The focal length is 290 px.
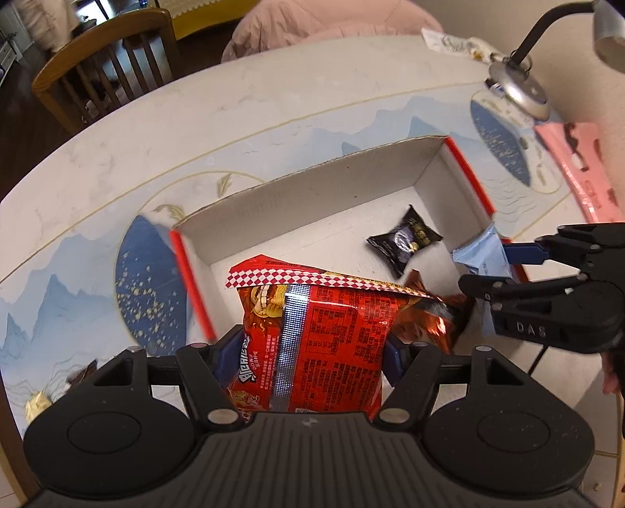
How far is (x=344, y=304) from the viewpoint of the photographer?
12.3 cm

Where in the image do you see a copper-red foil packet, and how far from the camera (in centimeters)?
(434, 321), 25.3 centimeters

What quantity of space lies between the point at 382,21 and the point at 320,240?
585 mm

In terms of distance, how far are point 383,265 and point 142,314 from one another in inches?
11.27

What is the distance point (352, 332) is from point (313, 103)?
37.5 cm

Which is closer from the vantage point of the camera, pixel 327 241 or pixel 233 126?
pixel 327 241

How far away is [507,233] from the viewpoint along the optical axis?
0.355 meters

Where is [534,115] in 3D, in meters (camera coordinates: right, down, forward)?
(0.490, -0.314, 0.435)

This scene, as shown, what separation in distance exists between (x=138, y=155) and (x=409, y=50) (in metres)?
0.535

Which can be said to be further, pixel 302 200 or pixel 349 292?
pixel 302 200

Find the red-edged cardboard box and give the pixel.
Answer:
[313,188]

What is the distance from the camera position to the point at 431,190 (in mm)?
326

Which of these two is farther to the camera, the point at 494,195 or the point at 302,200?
the point at 494,195

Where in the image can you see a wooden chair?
[103, 33]

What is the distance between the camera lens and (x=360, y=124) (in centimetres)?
38.4

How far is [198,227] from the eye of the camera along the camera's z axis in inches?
9.16

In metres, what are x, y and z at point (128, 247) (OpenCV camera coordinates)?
(-0.226, -0.015, 0.315)

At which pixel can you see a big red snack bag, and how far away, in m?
(320, 336), 0.123 m

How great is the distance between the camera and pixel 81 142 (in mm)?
354

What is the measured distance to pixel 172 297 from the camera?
11.98 inches

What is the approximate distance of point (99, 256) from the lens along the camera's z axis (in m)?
0.309
